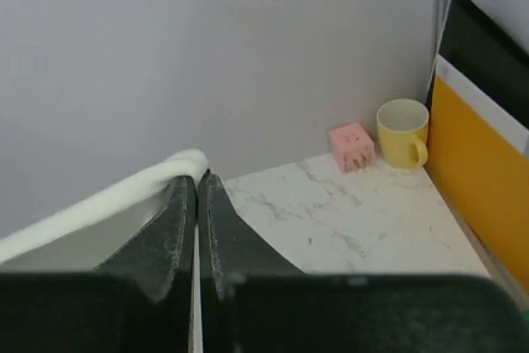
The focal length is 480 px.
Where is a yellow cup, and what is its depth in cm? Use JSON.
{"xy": [404, 118], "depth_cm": 81.0}
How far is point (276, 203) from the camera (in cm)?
84.9
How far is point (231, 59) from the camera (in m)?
0.75
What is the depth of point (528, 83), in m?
0.55
